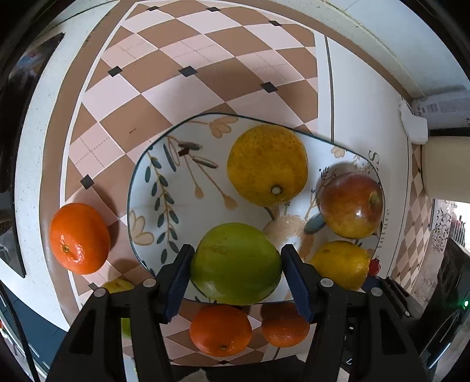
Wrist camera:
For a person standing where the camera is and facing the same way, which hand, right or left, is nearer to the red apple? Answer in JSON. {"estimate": "right"}
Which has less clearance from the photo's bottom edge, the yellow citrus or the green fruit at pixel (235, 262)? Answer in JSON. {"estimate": "the green fruit"}
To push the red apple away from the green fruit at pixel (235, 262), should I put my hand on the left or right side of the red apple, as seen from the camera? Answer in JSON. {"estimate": "left"}
